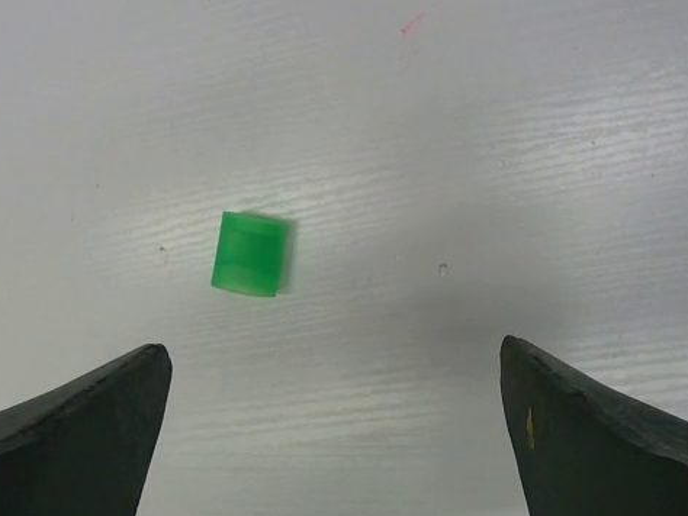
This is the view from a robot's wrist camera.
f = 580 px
Does pixel 527,273 lie farther from the camera than pixel 266,425?
=> Nope
How far away does the green pen cap located at 248,254 sit from the point where this was shot?
=> Estimated at 22.4 centimeters.
I want to know how far pixel 407,203 is from the camera.
=> 21.8 centimeters from the camera.
Find the depth of pixel 537,63.
=> Around 20.2 centimeters.
Quick check: how far is the green pen cap located at 248,254 from pixel 407,203?
=> Estimated: 6.4 centimeters.
What distance separates pixel 386,271 from the camera?
=> 22.2 centimeters from the camera.
Estimate the distance from the camera to pixel 681,383.
=> Around 19.7 centimeters.
